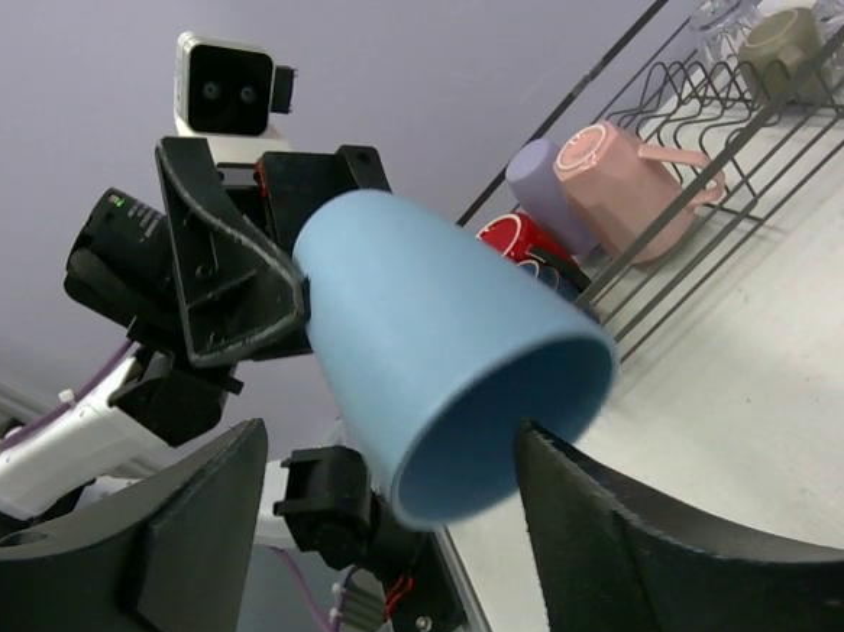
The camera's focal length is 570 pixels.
- A stop to keep the lavender cup from being dragged toward the gripper should go on which side of the lavender cup, left or right, in the camera's view?
- Left.
- Is the pink mug at column 621, row 167 closest to the right or left edge of the photo?
- Right.
